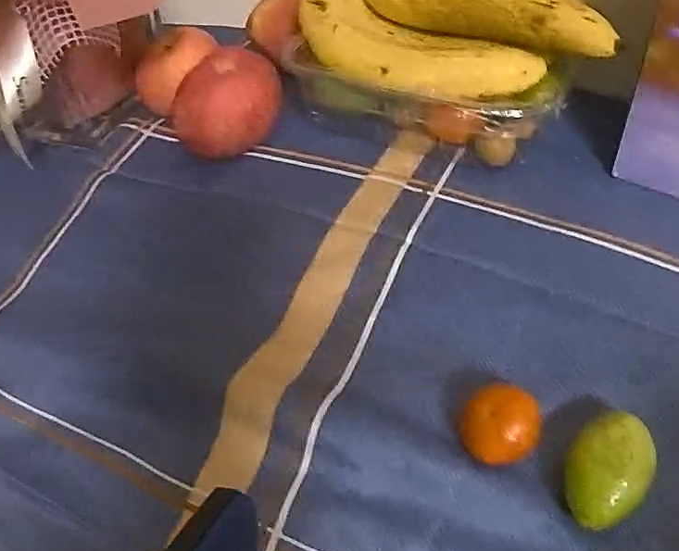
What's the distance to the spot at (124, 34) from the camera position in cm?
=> Roughly 38.5 cm.
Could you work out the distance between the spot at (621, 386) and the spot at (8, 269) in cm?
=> It comes to 38.4 cm.
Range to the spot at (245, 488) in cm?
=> Looks like 23.8 cm.
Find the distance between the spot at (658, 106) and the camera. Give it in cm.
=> That's 29.5 cm.
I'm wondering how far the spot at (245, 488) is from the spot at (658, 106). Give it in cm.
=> Looks like 31.2 cm.
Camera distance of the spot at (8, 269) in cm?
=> That's 34.6 cm.
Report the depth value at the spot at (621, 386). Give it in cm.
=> Roughly 24.3 cm from the viewpoint.
